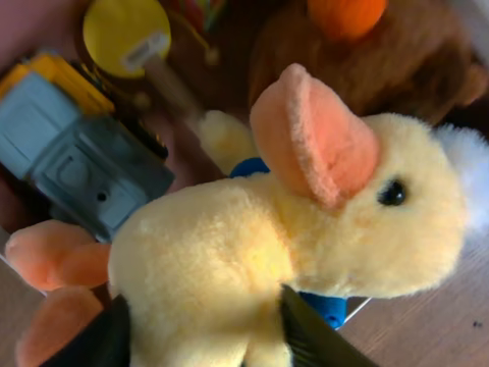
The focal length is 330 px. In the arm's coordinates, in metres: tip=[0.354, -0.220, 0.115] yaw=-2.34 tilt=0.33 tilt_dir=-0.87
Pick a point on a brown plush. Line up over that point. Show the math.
Brown plush: at (405, 71)
Where the gripper would land: (207, 301)
Gap right in the picture ≈ 0.063 m
Gap up in the picture ≈ 0.068 m
Picture right, in the arm's axes = (cos(yaw), sin(yaw)) = (cos(-2.34), sin(-2.34)) = (-0.696, -0.718)
Picture up, in the arm's axes = (-sin(yaw), cos(yaw)) = (0.718, -0.696)
Move = gap right × picture right + gap up × picture up = 0.063 × (-0.696, -0.718) + 0.068 × (0.718, -0.696) = (0.005, -0.093) m
Goal = tip + move = (0.354, -0.220) + (0.005, -0.093) = (0.359, -0.313) m
Length of the move = √(0.005² + (-0.093)²) = 0.093 m
Lined up before the move (within 0.02 m)? 0.093 ≥ 0.02, so no
